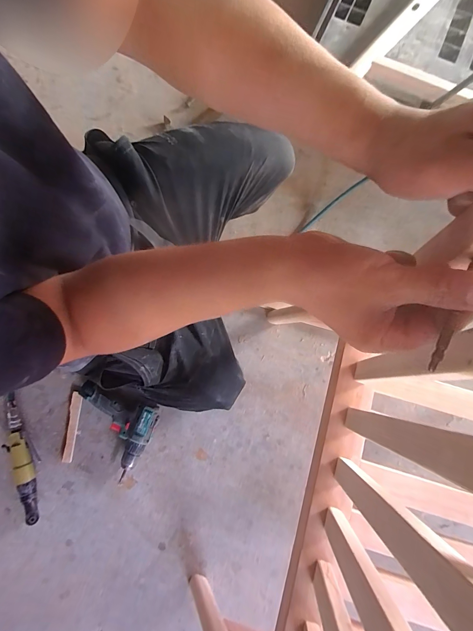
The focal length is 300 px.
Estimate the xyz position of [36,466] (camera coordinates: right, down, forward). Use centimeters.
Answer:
(-47.9, 35.9, 67.7)

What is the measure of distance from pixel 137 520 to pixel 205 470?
7.63 inches

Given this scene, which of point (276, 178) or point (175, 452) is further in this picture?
point (175, 452)

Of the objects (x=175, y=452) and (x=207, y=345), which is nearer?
(x=207, y=345)

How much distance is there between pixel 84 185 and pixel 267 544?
2.744 ft

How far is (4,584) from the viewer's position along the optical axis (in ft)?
2.063

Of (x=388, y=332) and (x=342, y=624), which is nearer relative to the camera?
(x=388, y=332)

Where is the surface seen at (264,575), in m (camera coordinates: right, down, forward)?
(0.062, 0.604, 0.700)

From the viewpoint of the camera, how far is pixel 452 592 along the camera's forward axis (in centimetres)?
16.2

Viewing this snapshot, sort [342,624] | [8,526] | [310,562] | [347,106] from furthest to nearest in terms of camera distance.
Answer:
1. [8,526]
2. [310,562]
3. [342,624]
4. [347,106]

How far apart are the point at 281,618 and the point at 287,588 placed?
3.5 centimetres

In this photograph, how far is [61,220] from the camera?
0.952 feet

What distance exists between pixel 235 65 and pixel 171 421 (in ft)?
2.344

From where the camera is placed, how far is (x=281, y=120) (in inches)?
9.82

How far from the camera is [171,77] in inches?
10.12

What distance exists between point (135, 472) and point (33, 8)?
80.4cm

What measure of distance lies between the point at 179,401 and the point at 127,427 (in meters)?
0.200

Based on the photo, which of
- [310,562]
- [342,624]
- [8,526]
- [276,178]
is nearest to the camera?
[342,624]

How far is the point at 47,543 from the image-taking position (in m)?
0.662

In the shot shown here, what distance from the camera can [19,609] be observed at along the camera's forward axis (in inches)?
25.12

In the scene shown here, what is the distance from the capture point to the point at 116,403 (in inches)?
27.45

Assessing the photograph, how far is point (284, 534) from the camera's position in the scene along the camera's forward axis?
29.02 inches

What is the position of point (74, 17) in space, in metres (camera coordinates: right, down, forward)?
(-0.128, -0.233, 0.222)
